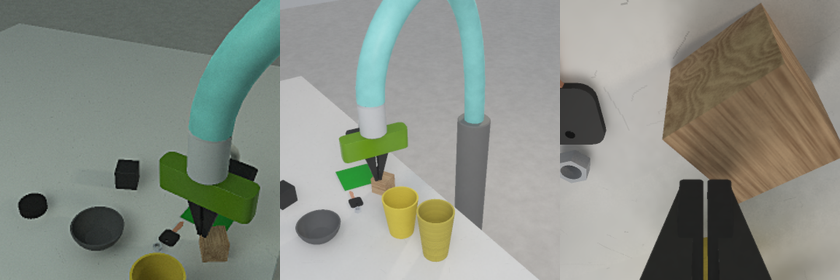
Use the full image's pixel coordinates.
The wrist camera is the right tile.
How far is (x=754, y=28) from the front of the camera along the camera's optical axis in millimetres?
89

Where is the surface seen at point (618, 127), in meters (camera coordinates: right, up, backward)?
(-0.033, 0.005, -0.130)

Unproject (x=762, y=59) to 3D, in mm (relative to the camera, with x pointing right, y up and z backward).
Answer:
(15, 19, -77)

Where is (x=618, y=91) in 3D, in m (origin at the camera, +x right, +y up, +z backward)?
(-0.030, 0.018, -0.118)

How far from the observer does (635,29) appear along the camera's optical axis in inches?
4.02

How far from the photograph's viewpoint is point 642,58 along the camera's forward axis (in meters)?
0.11

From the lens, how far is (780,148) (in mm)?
87

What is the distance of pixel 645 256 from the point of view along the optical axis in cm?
20.3

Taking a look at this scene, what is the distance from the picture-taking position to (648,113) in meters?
0.12

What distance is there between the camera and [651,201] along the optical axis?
16.4 centimetres

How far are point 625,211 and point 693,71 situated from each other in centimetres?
9.9

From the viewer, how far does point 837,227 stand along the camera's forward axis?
0.18 meters

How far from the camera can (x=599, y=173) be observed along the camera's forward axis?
0.489 feet
